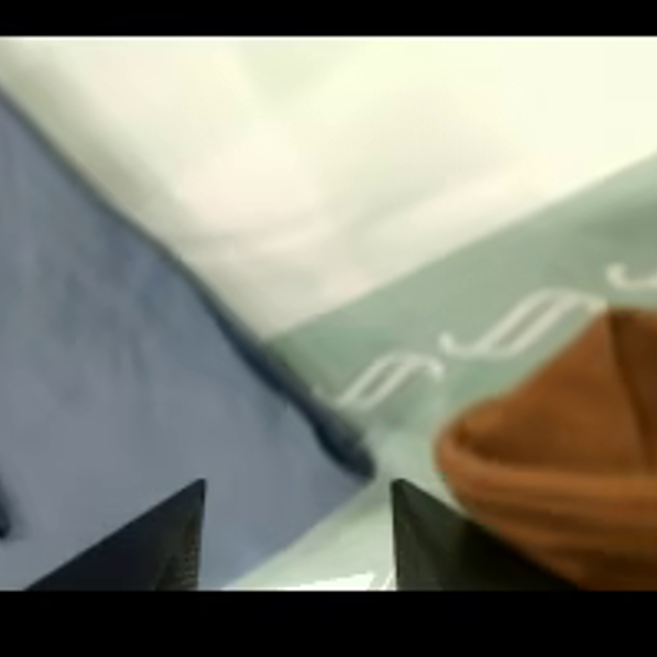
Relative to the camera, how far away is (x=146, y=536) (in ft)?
0.494

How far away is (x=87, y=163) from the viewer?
185 millimetres

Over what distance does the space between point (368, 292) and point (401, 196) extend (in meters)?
0.024

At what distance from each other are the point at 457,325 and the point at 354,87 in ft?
0.177

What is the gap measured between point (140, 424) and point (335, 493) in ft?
0.206

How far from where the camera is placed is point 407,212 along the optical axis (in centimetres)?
15.8

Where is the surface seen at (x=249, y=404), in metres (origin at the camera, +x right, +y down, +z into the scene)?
(-0.021, 0.020, 0.200)

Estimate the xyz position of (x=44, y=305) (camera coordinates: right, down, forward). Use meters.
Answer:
(-0.082, -0.007, 0.215)

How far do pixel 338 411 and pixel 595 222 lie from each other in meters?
0.077

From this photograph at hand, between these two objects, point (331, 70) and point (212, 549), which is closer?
point (331, 70)

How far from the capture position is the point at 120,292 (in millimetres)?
200

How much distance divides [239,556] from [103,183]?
0.120 m

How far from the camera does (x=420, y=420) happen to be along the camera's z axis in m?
0.181

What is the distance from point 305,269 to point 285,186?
0.064 ft

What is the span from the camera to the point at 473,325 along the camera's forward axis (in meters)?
0.164

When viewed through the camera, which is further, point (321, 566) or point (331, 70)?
point (321, 566)

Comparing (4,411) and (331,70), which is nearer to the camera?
(331,70)

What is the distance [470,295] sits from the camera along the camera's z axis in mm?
161

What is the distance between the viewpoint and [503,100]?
14.1 centimetres

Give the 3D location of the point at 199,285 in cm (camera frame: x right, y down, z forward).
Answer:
(-3.2, -1.1, 18.9)

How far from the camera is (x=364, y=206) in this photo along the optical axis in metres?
0.161
